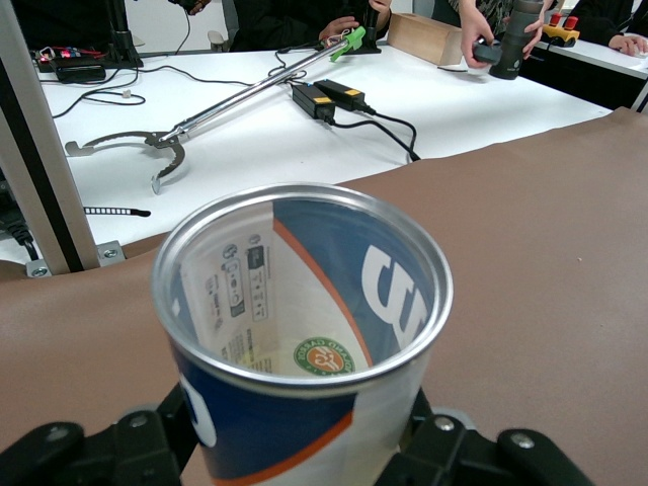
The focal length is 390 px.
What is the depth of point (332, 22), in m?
1.17
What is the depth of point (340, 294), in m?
0.15
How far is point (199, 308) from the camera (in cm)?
12.8
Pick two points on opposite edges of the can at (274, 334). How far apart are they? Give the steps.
Real size ≈ 6.5 cm
Edges: (168, 334), (436, 334)
Size in pixels = 436 - 168 = 268 px
